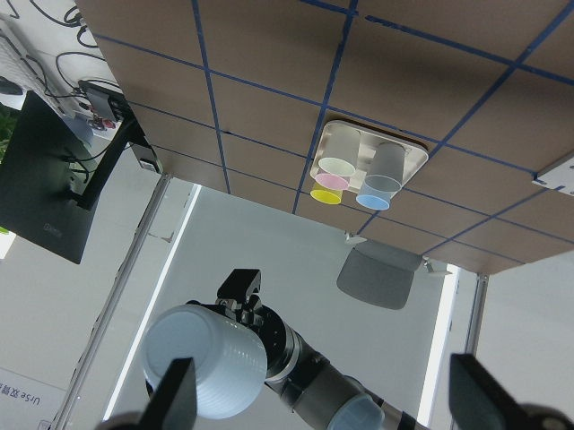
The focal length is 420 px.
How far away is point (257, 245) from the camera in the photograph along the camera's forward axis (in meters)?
2.525

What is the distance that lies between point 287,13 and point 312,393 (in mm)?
533

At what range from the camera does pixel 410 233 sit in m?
1.300

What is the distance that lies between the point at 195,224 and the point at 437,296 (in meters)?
1.510

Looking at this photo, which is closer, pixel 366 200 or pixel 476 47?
pixel 476 47

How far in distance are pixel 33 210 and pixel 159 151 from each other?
397 mm

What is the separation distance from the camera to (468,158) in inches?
32.24

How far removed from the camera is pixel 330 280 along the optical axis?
2471 millimetres

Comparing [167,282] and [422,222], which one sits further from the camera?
[167,282]

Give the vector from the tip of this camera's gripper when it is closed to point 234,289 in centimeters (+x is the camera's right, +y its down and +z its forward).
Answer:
(-6.4, 1.4, 24.1)

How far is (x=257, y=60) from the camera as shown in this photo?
2.413 ft

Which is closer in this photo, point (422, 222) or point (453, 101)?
point (453, 101)

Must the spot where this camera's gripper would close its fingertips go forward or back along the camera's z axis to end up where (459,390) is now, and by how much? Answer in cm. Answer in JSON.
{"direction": "back", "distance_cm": 2.3}

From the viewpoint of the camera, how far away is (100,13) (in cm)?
74.8

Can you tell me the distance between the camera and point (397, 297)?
90.59 inches

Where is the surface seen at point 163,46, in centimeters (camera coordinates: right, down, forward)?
(-23.5, -31.8, 78.3)

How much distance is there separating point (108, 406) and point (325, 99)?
220.3 cm

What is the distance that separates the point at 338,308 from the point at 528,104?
193.2 cm

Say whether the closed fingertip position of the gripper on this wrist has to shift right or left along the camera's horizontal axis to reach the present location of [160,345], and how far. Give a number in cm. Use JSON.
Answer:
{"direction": "left", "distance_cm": 11.4}

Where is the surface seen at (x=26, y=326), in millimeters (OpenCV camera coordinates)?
(-1471, 626, 2328)

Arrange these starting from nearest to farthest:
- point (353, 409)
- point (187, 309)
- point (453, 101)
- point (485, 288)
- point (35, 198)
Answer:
1. point (187, 309)
2. point (353, 409)
3. point (453, 101)
4. point (35, 198)
5. point (485, 288)

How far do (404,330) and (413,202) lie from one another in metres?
1.527

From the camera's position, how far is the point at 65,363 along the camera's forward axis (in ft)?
7.515

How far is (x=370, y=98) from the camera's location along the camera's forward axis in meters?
0.740

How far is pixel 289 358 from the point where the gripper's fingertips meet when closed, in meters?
0.360

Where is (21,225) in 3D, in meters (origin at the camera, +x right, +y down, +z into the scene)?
(-0.649, 0.025, 1.007)

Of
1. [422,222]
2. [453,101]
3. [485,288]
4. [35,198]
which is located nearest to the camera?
[453,101]
